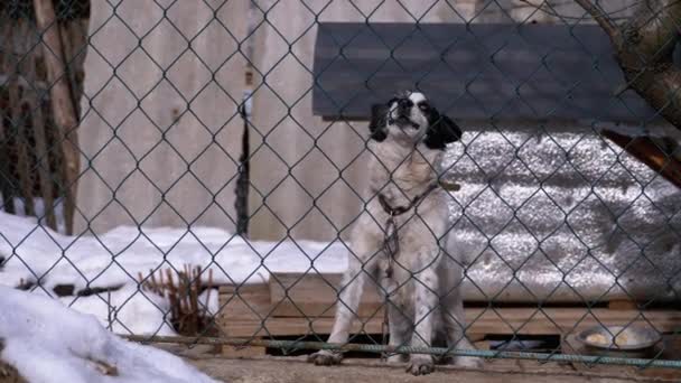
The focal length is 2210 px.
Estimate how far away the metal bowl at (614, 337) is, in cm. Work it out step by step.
Edge pixels: (579, 337), (660, 337)
Actual size: about 34.1 cm
Size in pixels = 660 - 579 = 81 px
Depth = focal length * actual size / size in pixels = 2210 * 34.1 / 81 = 930.4 cm
